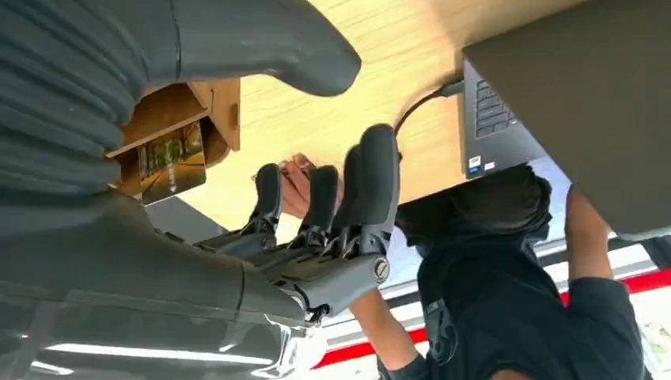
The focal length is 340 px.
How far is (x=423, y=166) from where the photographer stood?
20.49 inches

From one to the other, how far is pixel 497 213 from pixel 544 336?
24.2 cm

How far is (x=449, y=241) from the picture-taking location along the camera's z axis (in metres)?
0.800

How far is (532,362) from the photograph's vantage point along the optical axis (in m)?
0.585

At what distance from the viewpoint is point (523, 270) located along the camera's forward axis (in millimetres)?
730

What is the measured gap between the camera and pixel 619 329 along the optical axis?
0.572 meters

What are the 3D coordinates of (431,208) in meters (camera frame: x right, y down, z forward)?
(0.228, 0.039, 0.819)

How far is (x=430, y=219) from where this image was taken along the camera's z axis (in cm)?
82.5

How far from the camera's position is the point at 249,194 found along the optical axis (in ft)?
1.645

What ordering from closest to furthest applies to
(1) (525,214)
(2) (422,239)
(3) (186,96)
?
1. (3) (186,96)
2. (1) (525,214)
3. (2) (422,239)

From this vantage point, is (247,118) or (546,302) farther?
(546,302)

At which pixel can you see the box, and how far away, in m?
(182, 119), 0.216 m

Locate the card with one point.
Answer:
(170, 154)

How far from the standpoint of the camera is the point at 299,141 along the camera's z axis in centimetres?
42.1

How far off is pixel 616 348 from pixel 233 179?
2.190 feet

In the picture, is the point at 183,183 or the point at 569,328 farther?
the point at 569,328

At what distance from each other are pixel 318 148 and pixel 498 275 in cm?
50.8

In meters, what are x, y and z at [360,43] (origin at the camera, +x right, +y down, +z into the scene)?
(0.023, -0.139, 0.319)

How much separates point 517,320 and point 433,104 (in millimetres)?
469
